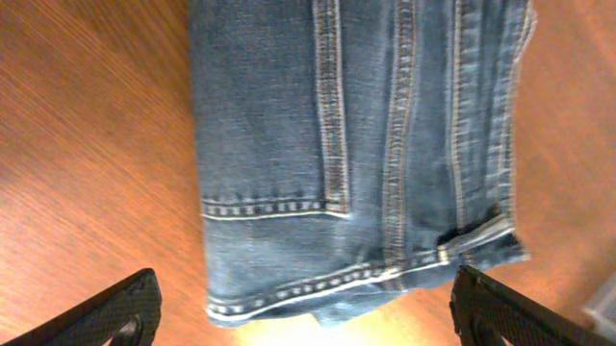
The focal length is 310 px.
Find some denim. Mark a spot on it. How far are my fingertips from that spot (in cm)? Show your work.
Where the fingertips would meet: at (306, 284), depth ≈ 9.5 cm
Denim: at (353, 91), depth ≈ 19.0 cm
Ahead = object depth − fingertip depth = 19.0 − 9.5 = 9.5 cm
Right of the fingertips ≈ 2.8 cm
Down from the fingertips ≈ -8.4 cm
Total distance = √(ahead² + right² + down²) = √(9.5² + 2.8² + (-8.4)²) = 13.0 cm
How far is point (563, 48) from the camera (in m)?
0.262
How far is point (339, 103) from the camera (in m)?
0.189
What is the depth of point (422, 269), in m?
0.207
